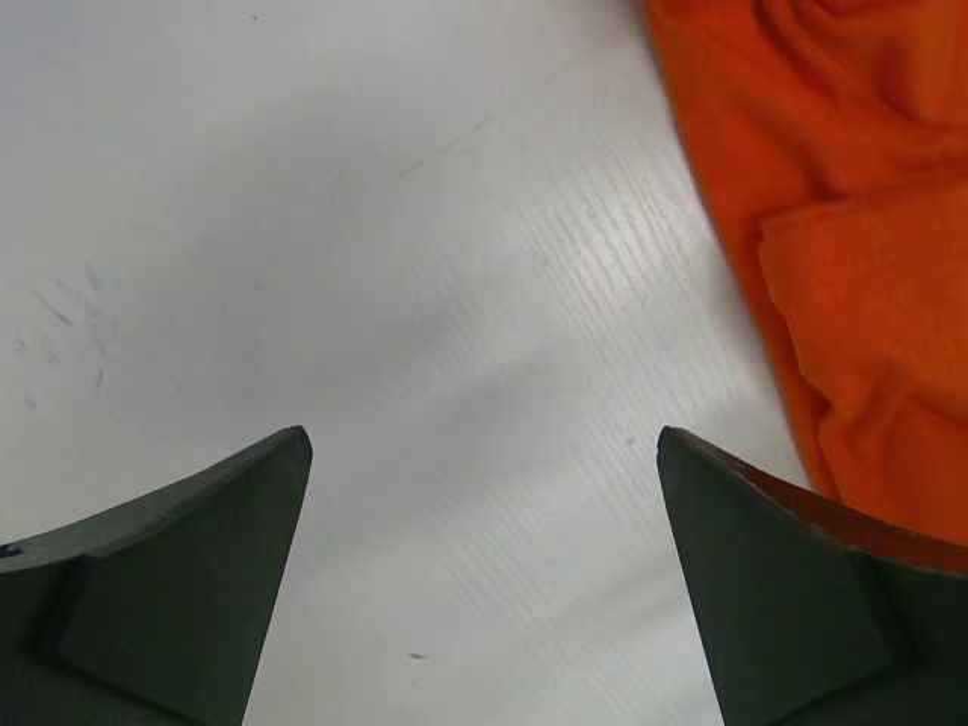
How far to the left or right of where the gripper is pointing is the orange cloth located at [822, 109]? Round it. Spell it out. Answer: Thirteen centimetres to the right.
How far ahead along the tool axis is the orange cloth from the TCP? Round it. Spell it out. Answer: Fourteen centimetres.
